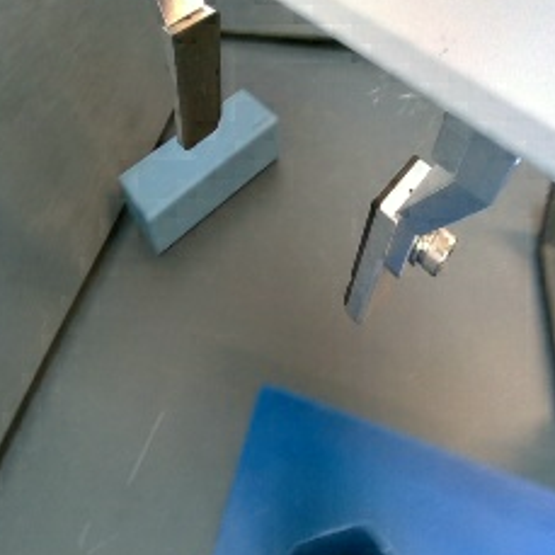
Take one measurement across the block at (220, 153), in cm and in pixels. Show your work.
Real size ≈ 10.3 cm
Opposite edges: (136, 217), (274, 114)
Size in pixels = sqrt((274 - 136)^2 + (217 - 114)^2) = 172 px
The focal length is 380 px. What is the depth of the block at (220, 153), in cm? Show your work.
Distance = focal length * real size / size in pixels = 380 * 10.3 / 172 = 22.8 cm
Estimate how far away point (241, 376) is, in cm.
19.5
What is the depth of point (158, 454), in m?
0.18
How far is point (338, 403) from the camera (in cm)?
18.4
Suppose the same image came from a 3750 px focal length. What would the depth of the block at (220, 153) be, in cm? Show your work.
Distance = focal length * real size / size in pixels = 3750 * 10.3 / 172 = 224.6 cm
